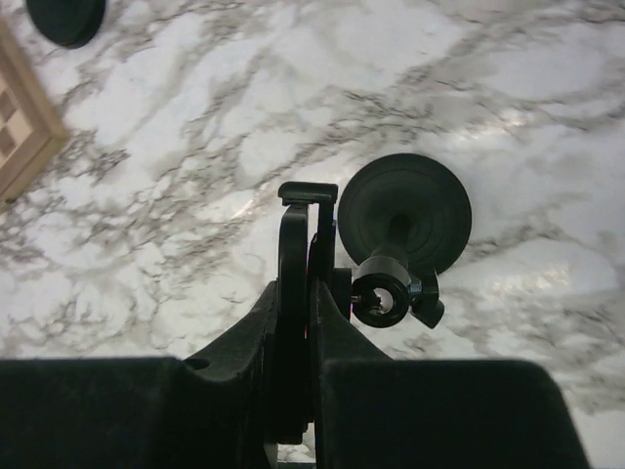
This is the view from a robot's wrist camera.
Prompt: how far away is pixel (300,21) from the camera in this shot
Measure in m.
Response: 0.345

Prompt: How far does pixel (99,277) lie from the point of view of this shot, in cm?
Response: 48.0

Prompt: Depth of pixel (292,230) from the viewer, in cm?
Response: 12.0

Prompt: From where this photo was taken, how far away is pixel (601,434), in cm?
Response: 31.3

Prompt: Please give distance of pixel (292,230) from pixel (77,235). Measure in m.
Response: 0.466

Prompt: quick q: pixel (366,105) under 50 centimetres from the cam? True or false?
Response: True

